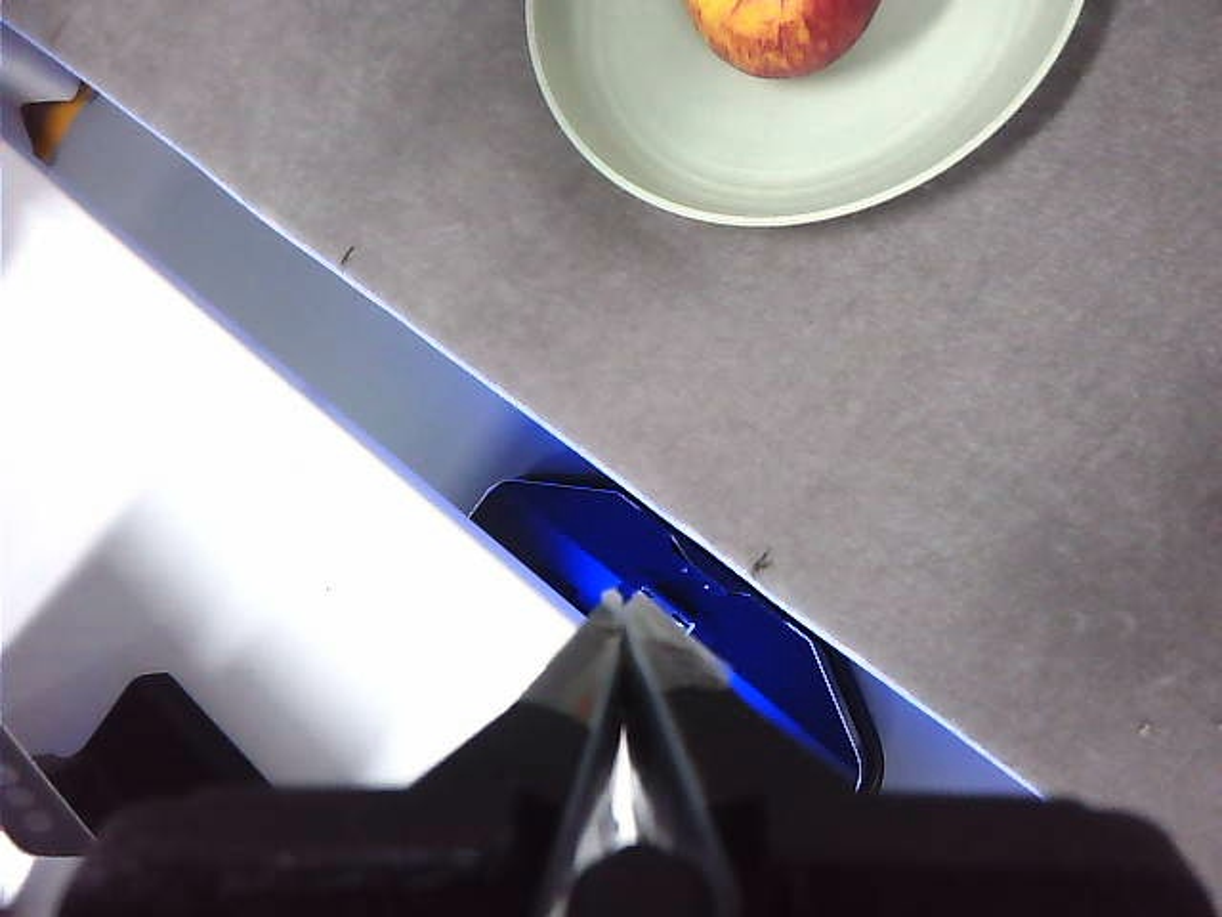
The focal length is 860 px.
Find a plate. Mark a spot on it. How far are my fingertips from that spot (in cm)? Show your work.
Where the fingertips would meet: pixel (625, 621), depth ~ 13.4 cm
Plate: pixel (718, 144), depth ~ 32.7 cm
Forward = object depth - fingertip depth = 32.7 - 13.4 = 19.3 cm
Right of the fingertips ~ 3.5 cm
Down from the fingertips ~ -14.4 cm
Total distance = sqrt(forward**2 + right**2 + down**2) = sqrt(19.3**2 + 3.5**2 + (-14.4)**2) = 24.3 cm
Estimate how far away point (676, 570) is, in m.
0.93
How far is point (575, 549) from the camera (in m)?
0.97
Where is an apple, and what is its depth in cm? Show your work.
Pixel: (760, 37)
Edges: (705, 39), (858, 39)
Span in pixels = 858 - 705 = 153 px
Actual span ~ 5.1 cm
Distance = focal length * actual span / span in pixels = 860 * 5.1 / 153 = 28.7 cm
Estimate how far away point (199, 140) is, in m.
0.40
